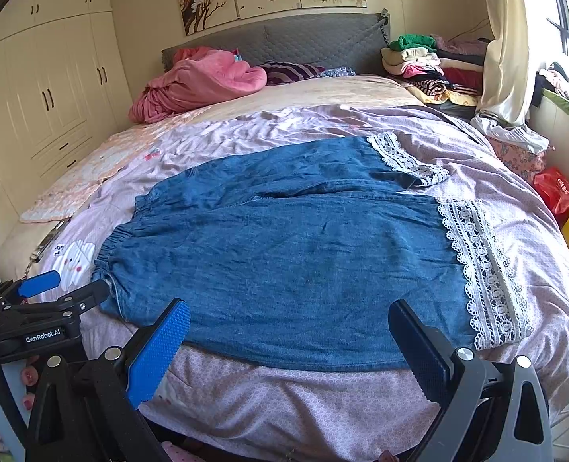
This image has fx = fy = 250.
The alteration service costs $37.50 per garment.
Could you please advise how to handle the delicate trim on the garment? Hold the fabric beside the lace rather than pulling on the lace itself, so it doesn't snag or tear.
How far away does the lilac bedspread seen at (292, 410) sit from the point where this was shot? Tell me briefly. Close to 16.7cm.
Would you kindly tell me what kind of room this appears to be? It appears to be a bedroom, with a bed, wardrobes and piles of folded clothes.
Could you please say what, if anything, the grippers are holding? Nothing, they look empty.
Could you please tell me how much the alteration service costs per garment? $37.50
